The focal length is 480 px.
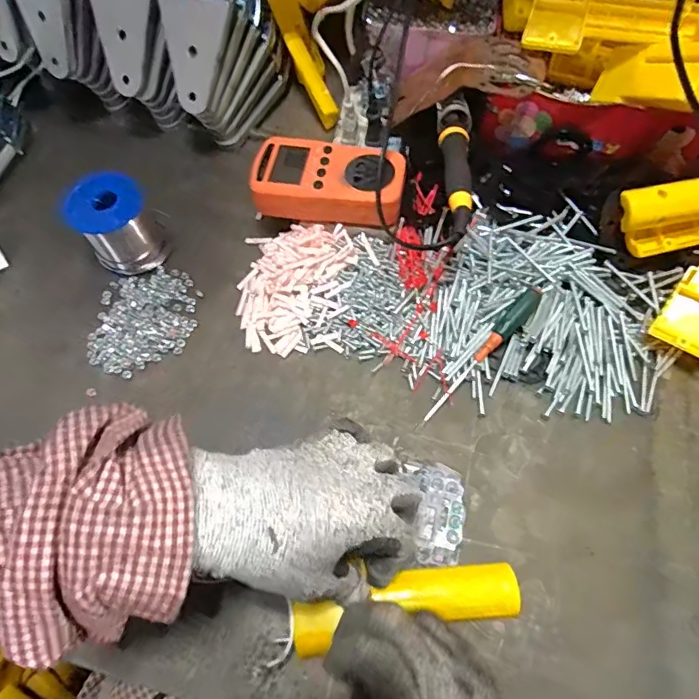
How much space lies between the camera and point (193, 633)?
12.38 inches

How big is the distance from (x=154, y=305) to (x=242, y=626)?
0.873ft

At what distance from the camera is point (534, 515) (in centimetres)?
34.4

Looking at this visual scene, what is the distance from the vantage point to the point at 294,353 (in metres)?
0.401

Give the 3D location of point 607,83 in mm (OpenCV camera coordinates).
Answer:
(233, -240, 432)

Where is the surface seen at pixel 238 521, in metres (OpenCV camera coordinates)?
(-0.051, 0.079, 0.219)

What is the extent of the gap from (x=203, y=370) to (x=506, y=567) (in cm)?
27.2

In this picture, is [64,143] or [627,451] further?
[64,143]

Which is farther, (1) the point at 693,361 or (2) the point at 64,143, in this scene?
(2) the point at 64,143

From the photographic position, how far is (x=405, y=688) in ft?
0.734

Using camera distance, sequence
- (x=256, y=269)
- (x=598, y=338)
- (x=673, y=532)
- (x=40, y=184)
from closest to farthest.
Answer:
(x=673, y=532), (x=598, y=338), (x=256, y=269), (x=40, y=184)

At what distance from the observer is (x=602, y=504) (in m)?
0.346

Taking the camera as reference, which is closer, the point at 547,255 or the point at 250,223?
the point at 547,255

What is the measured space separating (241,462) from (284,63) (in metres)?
0.462

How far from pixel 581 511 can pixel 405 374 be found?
0.531ft

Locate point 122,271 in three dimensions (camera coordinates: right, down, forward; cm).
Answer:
(-21.2, -7.3, 44.6)

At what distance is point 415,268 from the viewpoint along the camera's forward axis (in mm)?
408

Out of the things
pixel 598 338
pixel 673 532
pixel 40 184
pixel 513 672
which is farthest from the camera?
pixel 40 184

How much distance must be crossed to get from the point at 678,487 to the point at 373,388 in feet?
0.769

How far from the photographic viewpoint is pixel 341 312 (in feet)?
1.351

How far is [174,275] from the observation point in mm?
439

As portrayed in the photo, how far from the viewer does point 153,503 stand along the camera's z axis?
196 millimetres

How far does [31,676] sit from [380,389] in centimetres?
84.4
